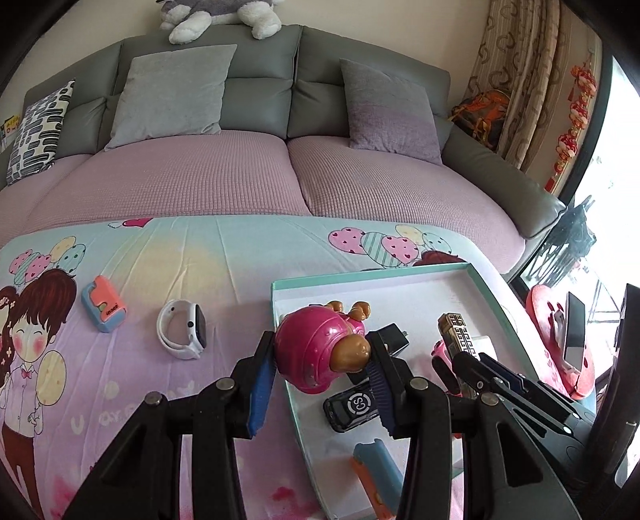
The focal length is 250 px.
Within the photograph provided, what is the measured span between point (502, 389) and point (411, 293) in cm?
19.4

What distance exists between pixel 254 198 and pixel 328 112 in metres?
0.574

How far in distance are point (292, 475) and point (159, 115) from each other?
862 millimetres

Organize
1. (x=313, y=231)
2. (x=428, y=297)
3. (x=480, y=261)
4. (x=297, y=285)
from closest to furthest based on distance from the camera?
(x=297, y=285) → (x=428, y=297) → (x=313, y=231) → (x=480, y=261)

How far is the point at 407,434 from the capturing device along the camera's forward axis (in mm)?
64

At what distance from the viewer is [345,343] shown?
3.92 inches

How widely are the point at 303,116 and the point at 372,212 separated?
22.15 inches

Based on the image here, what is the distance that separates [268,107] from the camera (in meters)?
0.716

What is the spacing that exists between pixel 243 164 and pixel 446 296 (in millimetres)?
482

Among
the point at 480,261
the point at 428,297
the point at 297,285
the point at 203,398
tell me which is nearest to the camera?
the point at 203,398

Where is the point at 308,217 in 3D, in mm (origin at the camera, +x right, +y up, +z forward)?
(-17, 92, 382)

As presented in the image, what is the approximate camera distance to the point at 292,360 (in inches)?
3.81

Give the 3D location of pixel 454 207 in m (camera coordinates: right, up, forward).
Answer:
(0.352, 0.176, 0.554)

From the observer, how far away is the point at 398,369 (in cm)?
8.7

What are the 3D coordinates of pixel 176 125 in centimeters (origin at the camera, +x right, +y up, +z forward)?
(-42.5, 44.9, 54.2)

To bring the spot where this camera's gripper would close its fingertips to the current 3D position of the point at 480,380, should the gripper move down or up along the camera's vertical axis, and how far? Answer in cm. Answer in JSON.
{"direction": "down", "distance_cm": 3.5}

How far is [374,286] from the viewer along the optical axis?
11.25 inches

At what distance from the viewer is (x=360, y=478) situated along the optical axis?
13.8 cm

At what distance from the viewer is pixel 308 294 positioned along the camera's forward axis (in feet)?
0.851

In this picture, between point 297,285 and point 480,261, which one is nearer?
point 297,285

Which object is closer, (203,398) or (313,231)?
(203,398)

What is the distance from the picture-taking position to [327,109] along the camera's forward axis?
740 mm

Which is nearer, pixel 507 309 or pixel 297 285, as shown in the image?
pixel 297 285

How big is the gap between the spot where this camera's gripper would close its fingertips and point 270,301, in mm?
136

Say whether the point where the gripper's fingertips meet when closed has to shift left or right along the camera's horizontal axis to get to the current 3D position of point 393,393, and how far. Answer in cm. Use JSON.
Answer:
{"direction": "right", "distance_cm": 2.6}

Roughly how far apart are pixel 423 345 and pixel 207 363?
8.75 inches

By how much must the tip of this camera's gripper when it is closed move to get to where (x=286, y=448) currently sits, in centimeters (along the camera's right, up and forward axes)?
(-2.6, -10.4, 3.1)
